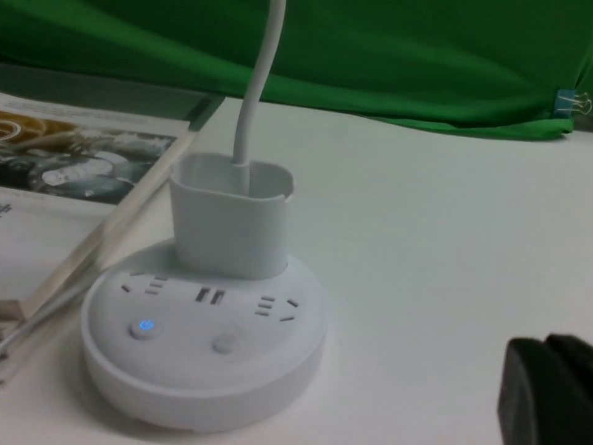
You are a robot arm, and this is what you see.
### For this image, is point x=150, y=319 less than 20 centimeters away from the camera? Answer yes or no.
no

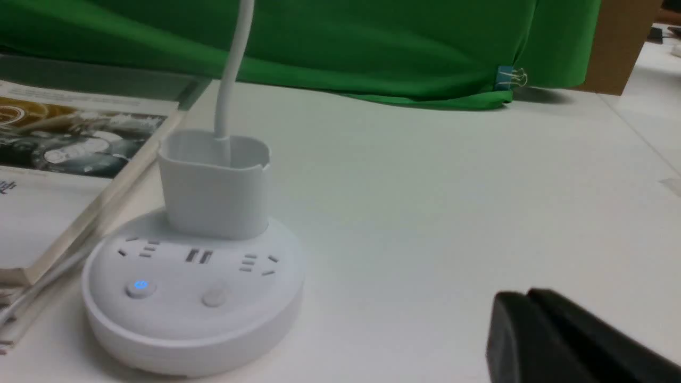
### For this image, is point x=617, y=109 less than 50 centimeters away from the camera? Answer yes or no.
no

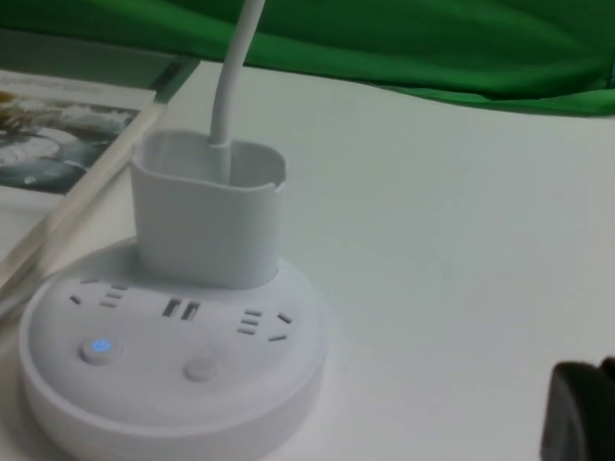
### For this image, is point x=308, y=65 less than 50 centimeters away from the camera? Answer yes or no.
no

